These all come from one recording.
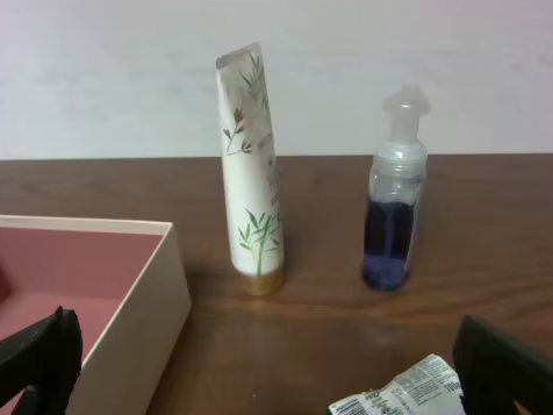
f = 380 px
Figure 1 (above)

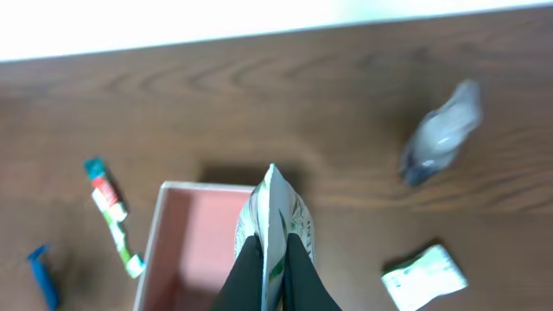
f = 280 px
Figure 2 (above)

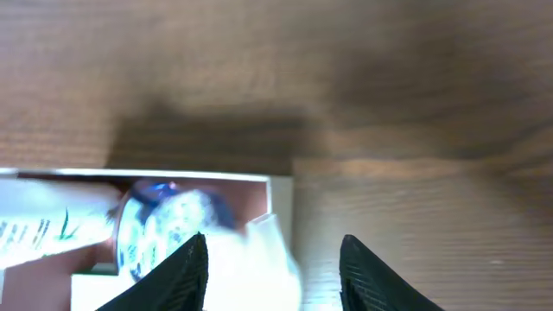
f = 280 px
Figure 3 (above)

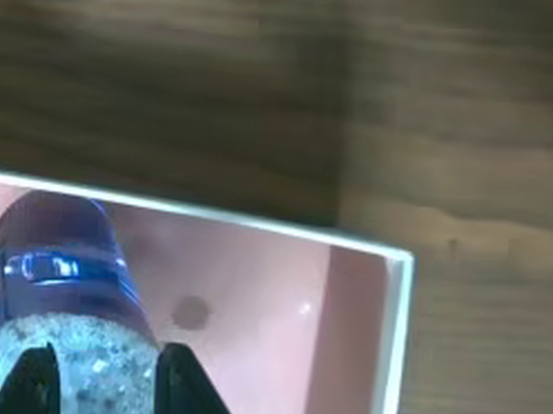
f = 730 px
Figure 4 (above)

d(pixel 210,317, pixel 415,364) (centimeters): 7.2
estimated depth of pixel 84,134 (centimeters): 25.8
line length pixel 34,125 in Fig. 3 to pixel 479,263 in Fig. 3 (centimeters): 43.4
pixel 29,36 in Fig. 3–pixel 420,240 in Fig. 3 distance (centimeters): 44.5
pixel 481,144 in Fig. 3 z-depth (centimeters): 21.3
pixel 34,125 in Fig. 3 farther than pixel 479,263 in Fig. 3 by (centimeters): 9.2
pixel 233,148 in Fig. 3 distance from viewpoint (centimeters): 25.1
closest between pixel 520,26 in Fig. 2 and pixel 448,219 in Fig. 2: pixel 448,219 in Fig. 2
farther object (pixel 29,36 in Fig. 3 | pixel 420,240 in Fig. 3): pixel 29,36 in Fig. 3
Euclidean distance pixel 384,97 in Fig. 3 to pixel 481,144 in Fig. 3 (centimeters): 8.0
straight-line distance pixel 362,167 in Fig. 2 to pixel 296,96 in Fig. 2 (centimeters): 17.3
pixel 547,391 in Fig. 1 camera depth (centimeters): 6.7
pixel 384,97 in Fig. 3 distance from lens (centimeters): 23.0
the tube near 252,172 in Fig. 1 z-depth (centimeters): 27.9
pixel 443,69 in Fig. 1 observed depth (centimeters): 52.6
